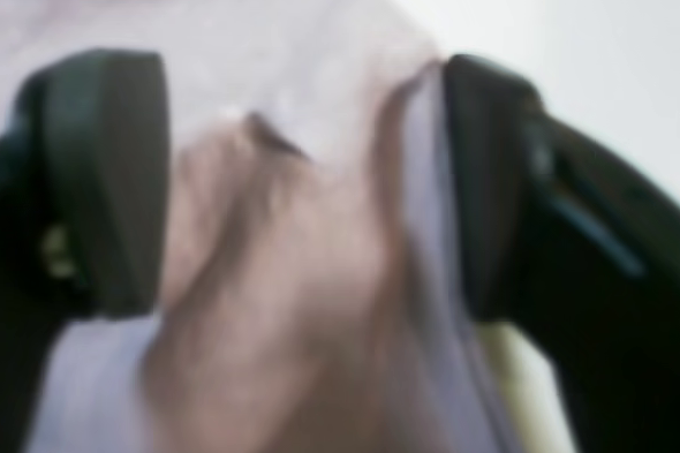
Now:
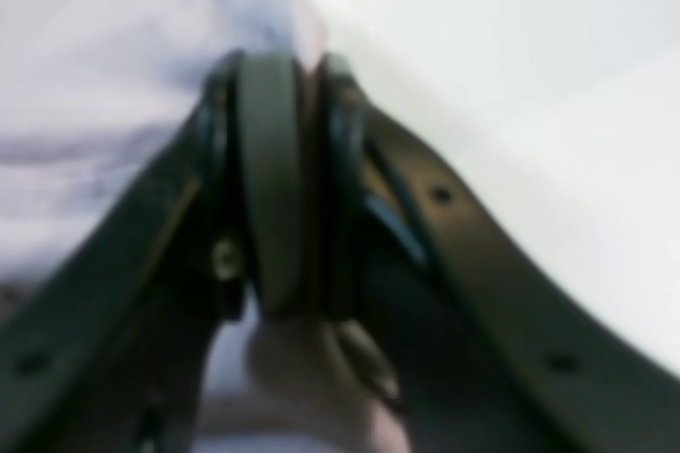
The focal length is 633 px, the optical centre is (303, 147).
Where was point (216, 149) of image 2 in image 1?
on the gripper
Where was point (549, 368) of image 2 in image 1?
on the gripper
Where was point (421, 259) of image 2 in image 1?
on the gripper
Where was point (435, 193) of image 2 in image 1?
on the gripper
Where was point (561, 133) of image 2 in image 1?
out of view
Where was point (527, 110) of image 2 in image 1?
out of view
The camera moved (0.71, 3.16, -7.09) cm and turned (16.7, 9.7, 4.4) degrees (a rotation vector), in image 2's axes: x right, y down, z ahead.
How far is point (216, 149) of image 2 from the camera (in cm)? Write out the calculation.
Same point in image 1: it moves with the camera, so can't triangulate
Depth ≈ 9.6 cm
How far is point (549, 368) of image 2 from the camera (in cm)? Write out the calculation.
Same point in image 1: it moves with the camera, so can't triangulate
Depth ≈ 5.5 cm
